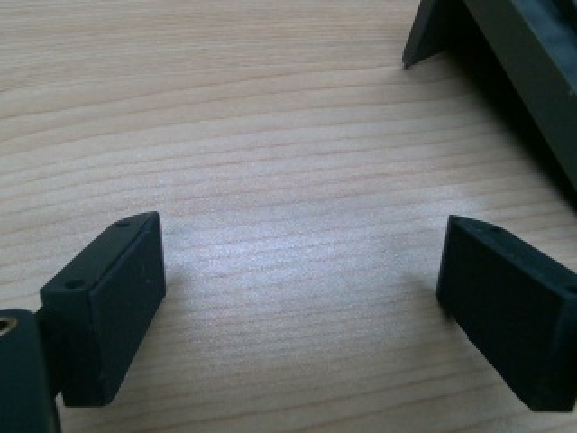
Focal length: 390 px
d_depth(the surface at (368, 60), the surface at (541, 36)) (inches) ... 1.5
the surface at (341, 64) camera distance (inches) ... 6.0
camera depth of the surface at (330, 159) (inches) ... 5.2
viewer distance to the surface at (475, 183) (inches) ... 5.1
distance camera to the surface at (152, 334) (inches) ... 4.0
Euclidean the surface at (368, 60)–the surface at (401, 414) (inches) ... 4.8
